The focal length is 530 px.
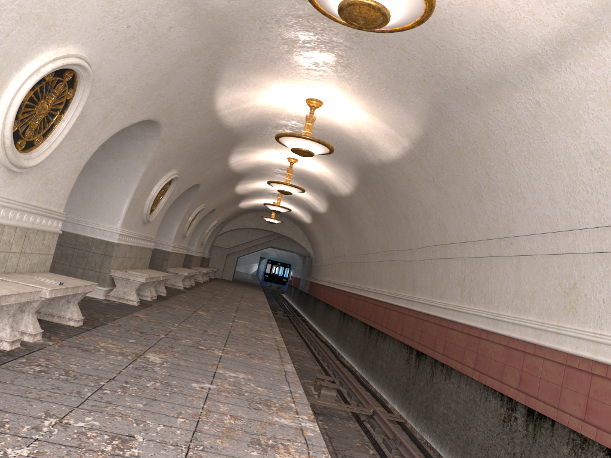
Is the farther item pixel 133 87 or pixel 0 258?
pixel 133 87

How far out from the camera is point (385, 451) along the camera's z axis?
7.56 meters

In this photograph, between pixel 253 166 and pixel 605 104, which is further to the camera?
pixel 253 166

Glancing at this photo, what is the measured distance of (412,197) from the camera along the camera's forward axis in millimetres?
9847

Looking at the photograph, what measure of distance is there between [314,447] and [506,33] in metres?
3.91

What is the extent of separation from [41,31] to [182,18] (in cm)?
165

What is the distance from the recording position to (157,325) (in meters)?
7.44

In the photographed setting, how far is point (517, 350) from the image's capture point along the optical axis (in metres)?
6.23

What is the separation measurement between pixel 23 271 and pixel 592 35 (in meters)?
5.75

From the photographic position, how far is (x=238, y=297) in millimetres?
17299

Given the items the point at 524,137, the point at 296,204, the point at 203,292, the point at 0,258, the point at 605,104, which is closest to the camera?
the point at 605,104

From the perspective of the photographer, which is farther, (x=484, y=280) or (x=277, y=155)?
(x=277, y=155)

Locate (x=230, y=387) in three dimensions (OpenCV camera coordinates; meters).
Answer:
(-0.68, 1.43, 4.77)

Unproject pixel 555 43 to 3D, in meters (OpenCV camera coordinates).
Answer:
(2.11, -1.56, 4.47)

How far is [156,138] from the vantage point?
840 cm

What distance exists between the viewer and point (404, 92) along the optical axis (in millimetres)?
7100

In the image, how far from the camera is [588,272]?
5125 millimetres

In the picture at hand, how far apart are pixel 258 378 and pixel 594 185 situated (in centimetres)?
375

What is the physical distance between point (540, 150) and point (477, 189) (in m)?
1.75

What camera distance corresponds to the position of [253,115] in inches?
383

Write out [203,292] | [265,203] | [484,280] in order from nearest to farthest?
1. [484,280]
2. [203,292]
3. [265,203]

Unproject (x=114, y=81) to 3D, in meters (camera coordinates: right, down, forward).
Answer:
(-2.07, -1.59, 5.72)

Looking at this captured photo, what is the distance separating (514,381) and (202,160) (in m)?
7.95
